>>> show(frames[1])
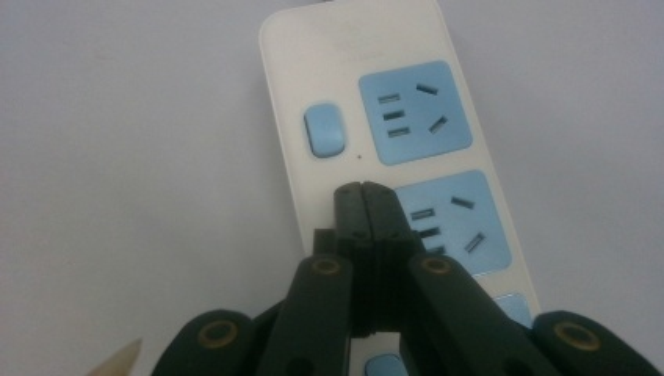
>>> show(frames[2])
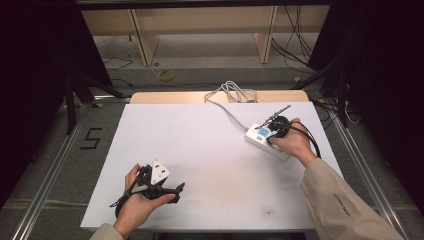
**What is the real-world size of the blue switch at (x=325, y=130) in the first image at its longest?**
about 19 mm

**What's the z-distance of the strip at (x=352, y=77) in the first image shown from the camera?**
about 120 mm

